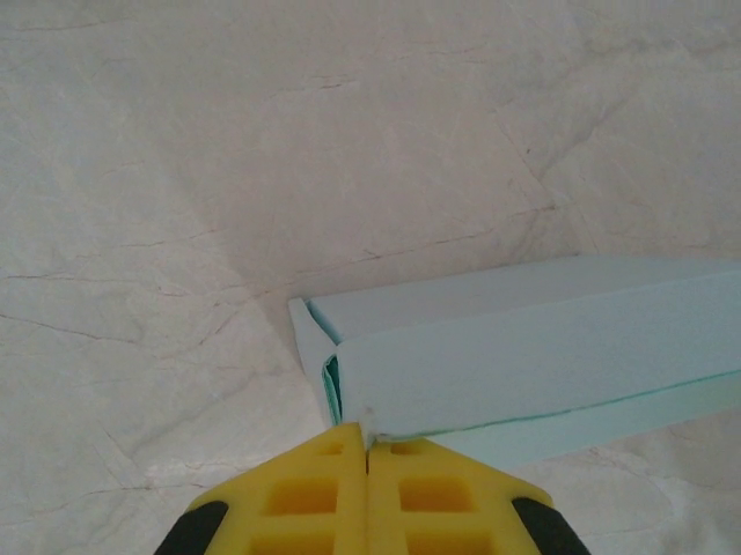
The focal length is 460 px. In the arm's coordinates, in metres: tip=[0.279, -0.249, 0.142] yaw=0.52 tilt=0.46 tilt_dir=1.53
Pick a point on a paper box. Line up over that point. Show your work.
Paper box: pixel (515, 364)
Going straight down, the gripper lands at: (302, 346)
Offset right in the image ~ 0.026 m
Offset up in the image ~ 0.019 m (as if seen from straight overhead; perspective puts the point's pixel below the landing spot)
Image right, in the arm's axes = (cos(yaw), sin(yaw)) = (cos(0.52), sin(0.52)) = (0.868, 0.497)
Image up, in the arm's axes = (-sin(yaw), cos(yaw)) = (-0.497, 0.868)
Move = offset right * image right + offset up * image up = 0.026 * (0.868, 0.497) + 0.019 * (-0.497, 0.868) = (0.013, 0.029) m
Goal = tip + move = (0.279, -0.249) + (0.013, 0.029) = (0.292, -0.220) m
Length of the move = sqrt(0.013**2 + 0.029**2) = 0.032 m
Lined up before the move (within 0.02 m)? 0.032 >= 0.02, so no
